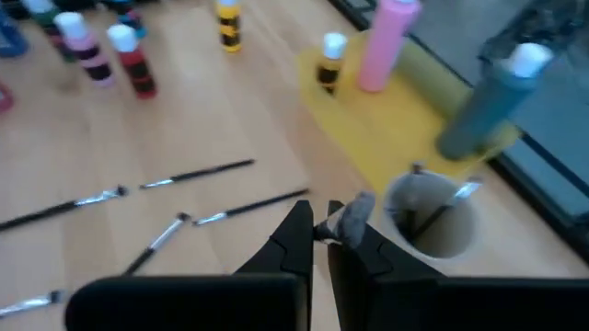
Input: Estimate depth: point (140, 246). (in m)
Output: 0.321 metres
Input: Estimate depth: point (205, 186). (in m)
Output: 0.367 metres
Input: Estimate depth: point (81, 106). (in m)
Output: 0.419 metres
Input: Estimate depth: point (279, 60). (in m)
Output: 0.505 metres
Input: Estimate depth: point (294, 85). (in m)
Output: 0.475 metres
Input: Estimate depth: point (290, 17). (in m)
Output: 0.575 metres
